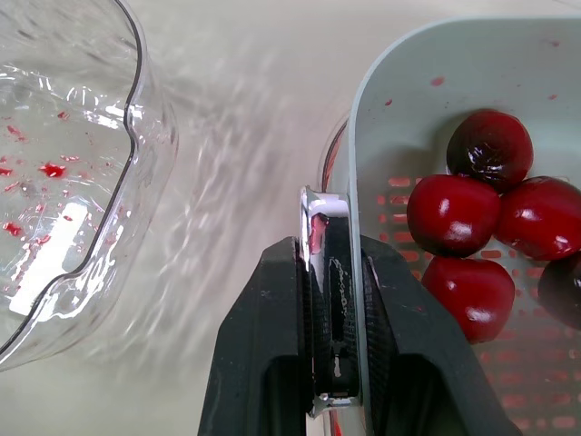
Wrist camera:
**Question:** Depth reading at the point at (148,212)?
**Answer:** 17.8 centimetres

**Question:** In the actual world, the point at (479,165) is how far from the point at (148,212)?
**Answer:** 14.9 centimetres

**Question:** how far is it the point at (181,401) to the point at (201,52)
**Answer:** 18.4 centimetres

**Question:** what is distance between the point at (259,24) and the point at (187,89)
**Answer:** 6.0 centimetres

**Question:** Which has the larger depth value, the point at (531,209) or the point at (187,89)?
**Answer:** the point at (187,89)

